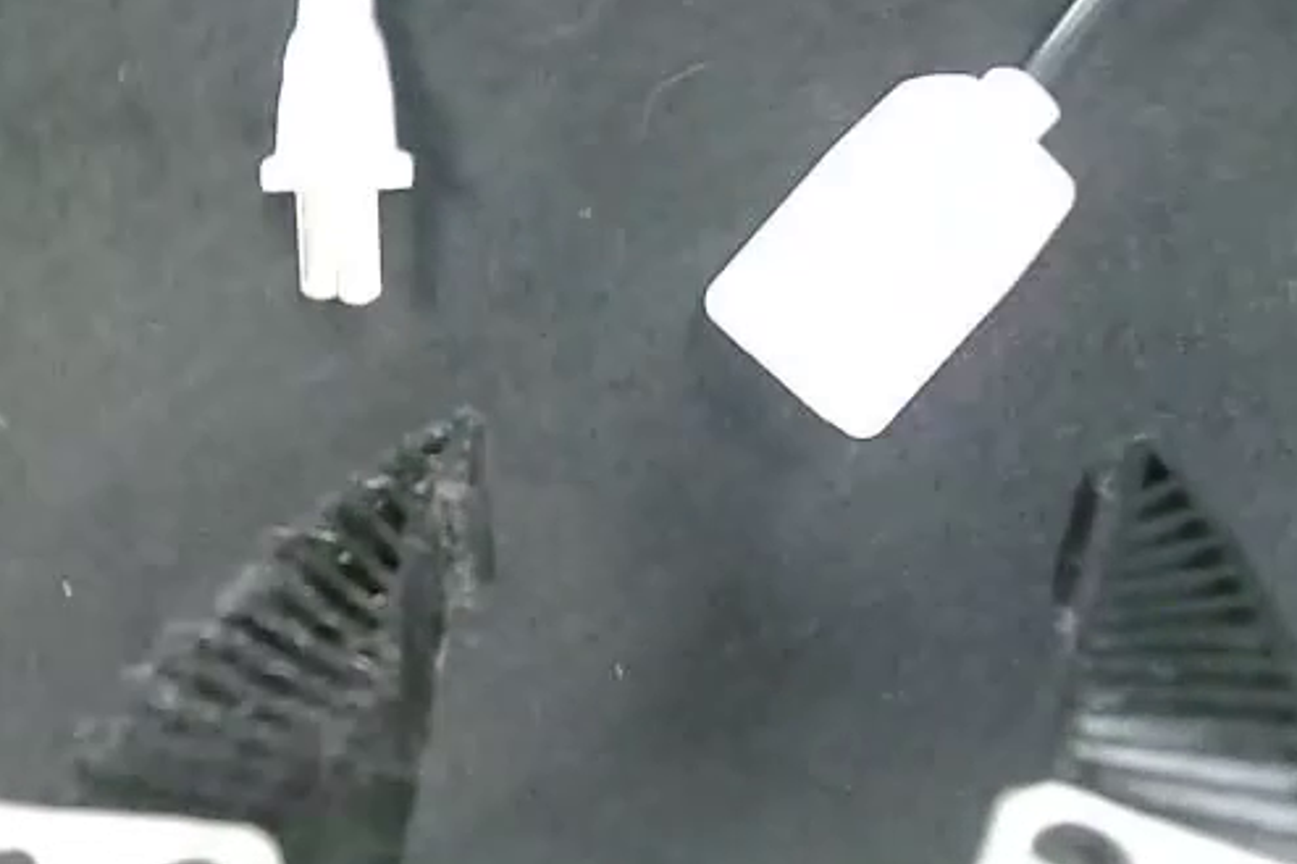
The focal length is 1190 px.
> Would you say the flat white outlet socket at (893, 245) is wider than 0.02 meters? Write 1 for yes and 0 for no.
1
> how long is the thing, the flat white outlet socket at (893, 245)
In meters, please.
0.062 meters
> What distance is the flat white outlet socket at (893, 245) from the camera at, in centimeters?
17.5 centimeters
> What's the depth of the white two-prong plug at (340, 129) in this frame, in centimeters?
17.0 centimeters
